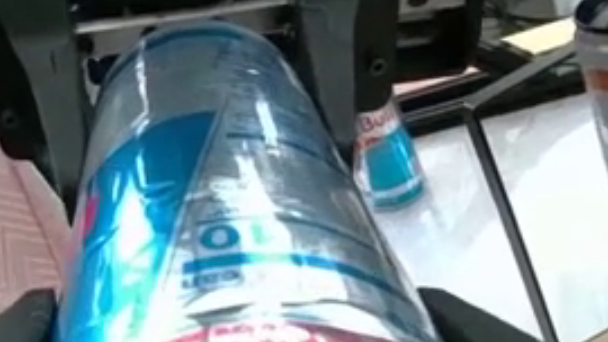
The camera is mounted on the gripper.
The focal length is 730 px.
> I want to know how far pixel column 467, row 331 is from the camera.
9.3 centimetres
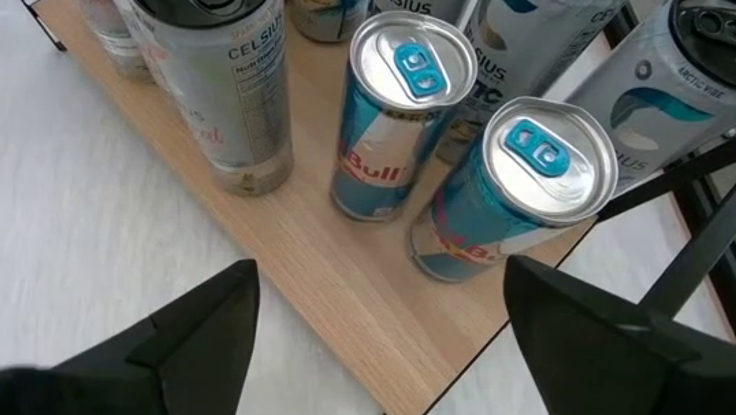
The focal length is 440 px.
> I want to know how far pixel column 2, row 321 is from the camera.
28.0 centimetres
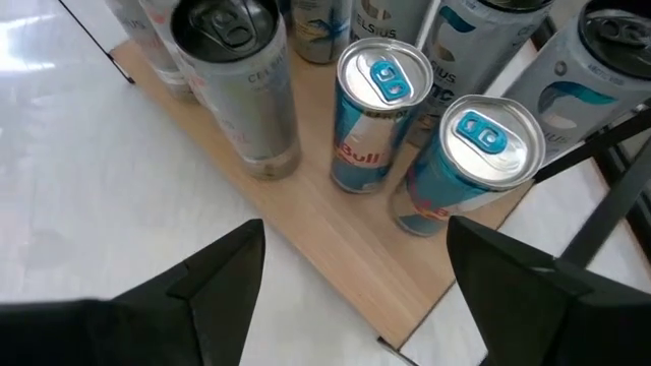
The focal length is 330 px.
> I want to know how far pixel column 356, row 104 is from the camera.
17.3 centimetres
